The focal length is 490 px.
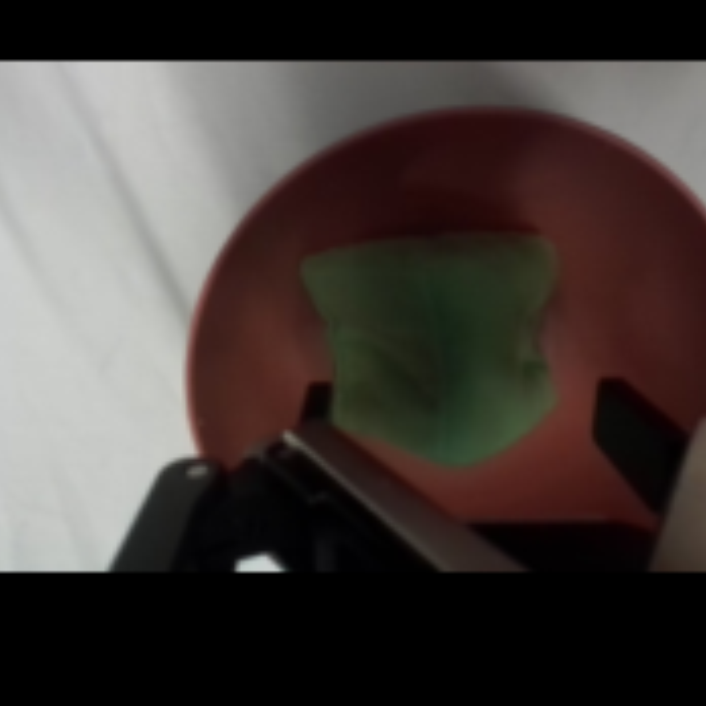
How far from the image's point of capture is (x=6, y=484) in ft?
0.810

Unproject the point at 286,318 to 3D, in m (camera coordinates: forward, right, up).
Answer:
(0.181, -0.025, 0.013)

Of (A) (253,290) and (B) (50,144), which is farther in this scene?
(B) (50,144)

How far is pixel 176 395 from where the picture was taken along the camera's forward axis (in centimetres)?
22.5

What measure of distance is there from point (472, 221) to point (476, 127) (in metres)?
0.053

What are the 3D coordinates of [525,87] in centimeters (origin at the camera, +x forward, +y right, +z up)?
(17.0, 6.2, 9.6)

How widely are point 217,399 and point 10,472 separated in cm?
15.1

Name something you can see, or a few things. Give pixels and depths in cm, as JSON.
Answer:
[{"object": "green triangle", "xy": [436, 350], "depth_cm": 18.4}, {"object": "pink bowl", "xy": [663, 269], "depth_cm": 15.4}]

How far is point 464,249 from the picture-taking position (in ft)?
0.579

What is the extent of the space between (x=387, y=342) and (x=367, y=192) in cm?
5.7

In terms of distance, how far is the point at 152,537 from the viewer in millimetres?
86

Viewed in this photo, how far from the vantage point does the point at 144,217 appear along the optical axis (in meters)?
0.197

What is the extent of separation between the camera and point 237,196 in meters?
0.192

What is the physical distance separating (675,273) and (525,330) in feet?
0.174

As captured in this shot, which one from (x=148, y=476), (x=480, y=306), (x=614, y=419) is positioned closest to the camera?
(x=614, y=419)

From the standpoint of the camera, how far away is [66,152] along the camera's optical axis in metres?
0.190

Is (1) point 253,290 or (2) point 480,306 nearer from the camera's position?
(1) point 253,290

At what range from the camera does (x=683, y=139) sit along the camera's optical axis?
173mm
